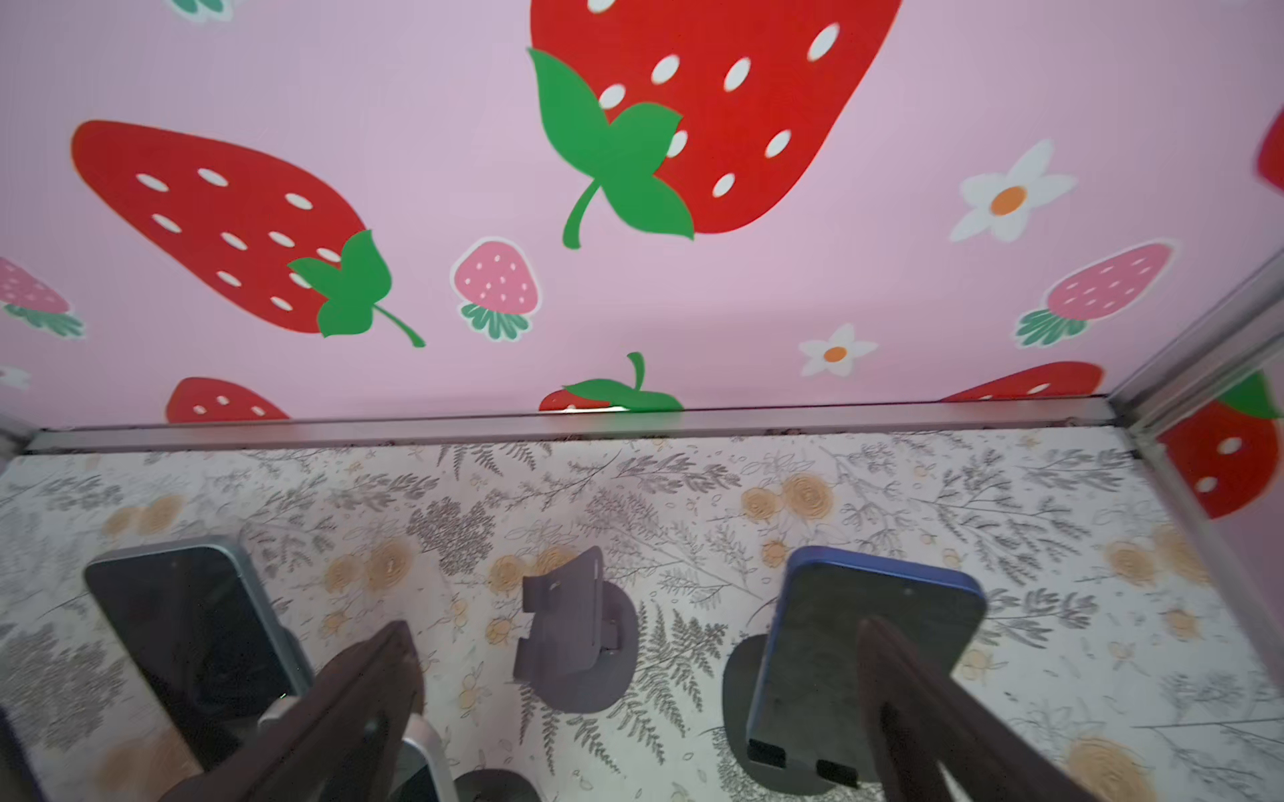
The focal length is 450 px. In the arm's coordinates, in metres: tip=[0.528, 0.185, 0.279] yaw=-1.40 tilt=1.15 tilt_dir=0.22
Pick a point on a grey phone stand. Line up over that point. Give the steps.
Grey phone stand: pixel (577, 655)
Spot straight below the gripper: (673, 735)
Error right in the picture ≈ -0.046 m
Error up in the picture ≈ 0.028 m
Picture right, in the arm's axes = (cos(yaw), sin(yaw)) = (cos(-1.40), sin(-1.40)) = (0.170, -0.985)
Picture up, in the arm's axes = (-sin(yaw), cos(yaw)) = (0.985, 0.170)
Move = error right × picture right + error up × picture up = -0.046 × (0.170, -0.985) + 0.028 × (0.985, 0.170) = (0.020, 0.050) m
New position = tip + move = (0.528, 0.185) + (0.020, 0.050) = (0.548, 0.235) m
Length of the move = √(0.020² + 0.050²) = 0.054 m
Already lined up (within 0.02 m)? 0.054 ≥ 0.02, so no
